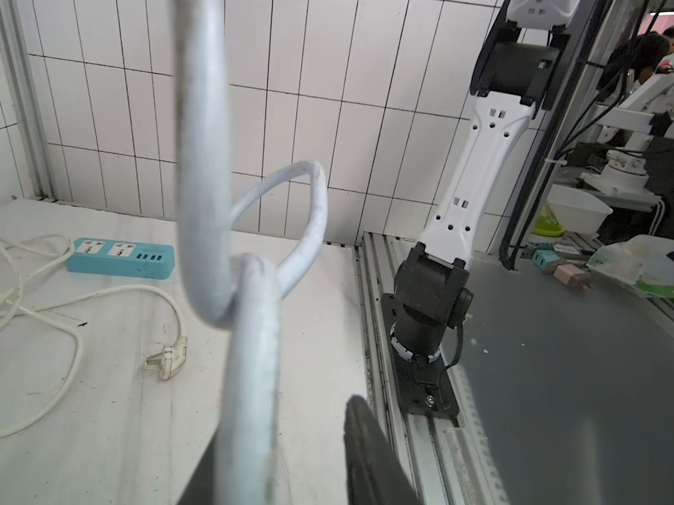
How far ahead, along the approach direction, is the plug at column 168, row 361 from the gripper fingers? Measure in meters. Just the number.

0.222

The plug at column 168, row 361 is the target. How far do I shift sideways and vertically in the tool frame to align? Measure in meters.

left: 0.139 / down: 0.231

